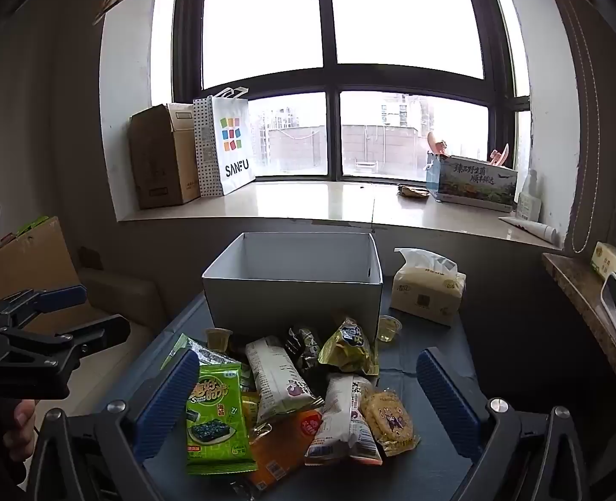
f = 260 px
Is it the case that the spot at <291, 60> is closer to the camera than the green seaweed packet @ <216, 415>?
No.
Need depth of the orange packet @ <280, 450> from the camera. Round it.
23 centimeters.
Which lies at a shorter distance from the camera: the yellow-green bag @ <348, 347> or the tissue pack @ <429, 292>?
The yellow-green bag.
Could you check if the spot at <433, 415> is closer to the camera than 10 centimeters?
No.
How far off is the spot at <86, 236> from whoever took this picture? Round it.
93 centimeters.
Can you tell how far the spot at <508, 225> is from the camera? Round it.
60 centimeters.
